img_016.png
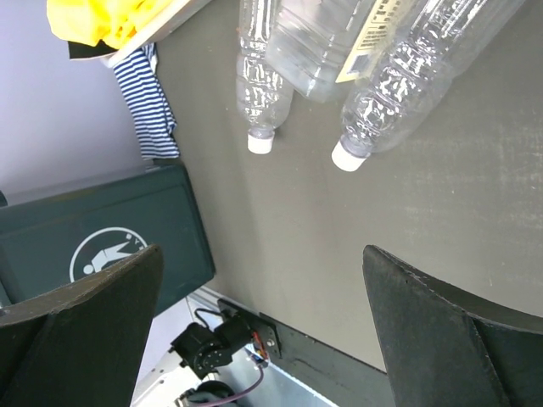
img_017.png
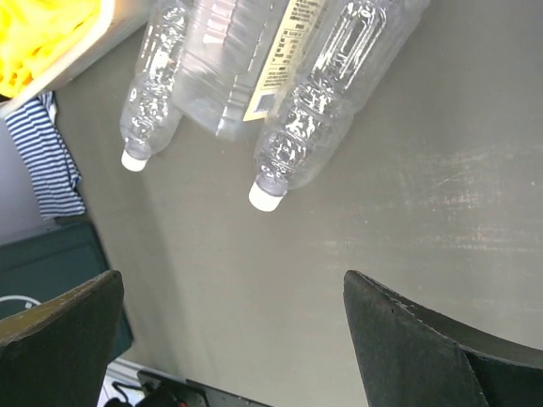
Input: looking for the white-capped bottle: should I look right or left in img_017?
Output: right
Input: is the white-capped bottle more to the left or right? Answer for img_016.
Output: right
